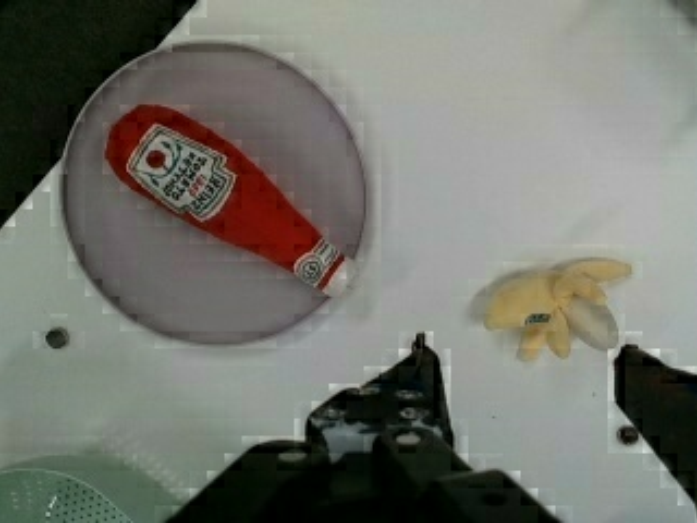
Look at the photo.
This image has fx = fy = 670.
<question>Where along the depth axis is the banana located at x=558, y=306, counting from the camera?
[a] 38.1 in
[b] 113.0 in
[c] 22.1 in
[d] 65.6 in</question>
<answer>[c]</answer>
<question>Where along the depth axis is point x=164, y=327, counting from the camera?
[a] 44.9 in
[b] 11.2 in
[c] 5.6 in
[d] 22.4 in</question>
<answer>[d]</answer>
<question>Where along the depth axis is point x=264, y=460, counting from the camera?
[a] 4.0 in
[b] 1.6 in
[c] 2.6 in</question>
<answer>[a]</answer>
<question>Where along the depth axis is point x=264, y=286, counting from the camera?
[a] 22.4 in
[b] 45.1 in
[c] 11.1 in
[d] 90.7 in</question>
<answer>[a]</answer>
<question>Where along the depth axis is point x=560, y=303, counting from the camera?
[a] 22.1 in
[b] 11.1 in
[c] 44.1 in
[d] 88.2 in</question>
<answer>[a]</answer>
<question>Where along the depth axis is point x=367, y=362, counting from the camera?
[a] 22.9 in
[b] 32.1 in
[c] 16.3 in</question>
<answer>[a]</answer>
